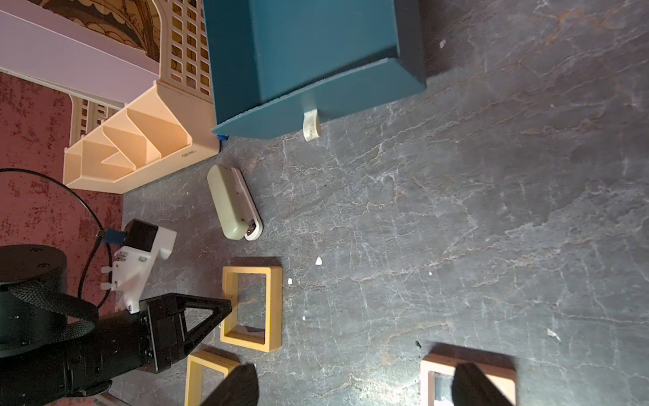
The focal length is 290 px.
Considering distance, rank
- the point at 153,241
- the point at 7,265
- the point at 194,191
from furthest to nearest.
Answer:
1. the point at 194,191
2. the point at 153,241
3. the point at 7,265

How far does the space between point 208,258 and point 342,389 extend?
268mm

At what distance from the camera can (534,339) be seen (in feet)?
0.674

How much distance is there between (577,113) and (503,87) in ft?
0.190

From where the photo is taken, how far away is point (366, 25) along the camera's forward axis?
25.4 centimetres

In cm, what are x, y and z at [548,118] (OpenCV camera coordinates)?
(17.6, -6.2, 21.8)

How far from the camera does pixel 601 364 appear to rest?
181 mm

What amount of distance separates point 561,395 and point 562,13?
26.9 cm

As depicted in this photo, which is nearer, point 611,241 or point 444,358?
point 611,241

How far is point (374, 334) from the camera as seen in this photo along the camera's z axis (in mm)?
283

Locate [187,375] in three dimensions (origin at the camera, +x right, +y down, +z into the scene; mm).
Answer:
(-189, 224, 420)

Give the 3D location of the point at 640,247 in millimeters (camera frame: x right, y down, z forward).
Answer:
(211, 27, 177)

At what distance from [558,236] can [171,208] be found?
1.807 ft

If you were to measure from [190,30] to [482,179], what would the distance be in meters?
0.454

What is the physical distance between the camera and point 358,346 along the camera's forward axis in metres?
0.292

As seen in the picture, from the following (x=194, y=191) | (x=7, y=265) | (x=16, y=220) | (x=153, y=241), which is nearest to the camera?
(x=7, y=265)

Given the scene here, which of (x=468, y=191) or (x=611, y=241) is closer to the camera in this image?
(x=611, y=241)

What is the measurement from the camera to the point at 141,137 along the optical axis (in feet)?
1.754

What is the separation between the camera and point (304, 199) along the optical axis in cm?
35.7

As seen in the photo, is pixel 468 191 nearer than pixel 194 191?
Yes

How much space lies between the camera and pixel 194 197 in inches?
19.55

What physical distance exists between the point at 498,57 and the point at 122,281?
0.412 m

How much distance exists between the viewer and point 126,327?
11.80 inches
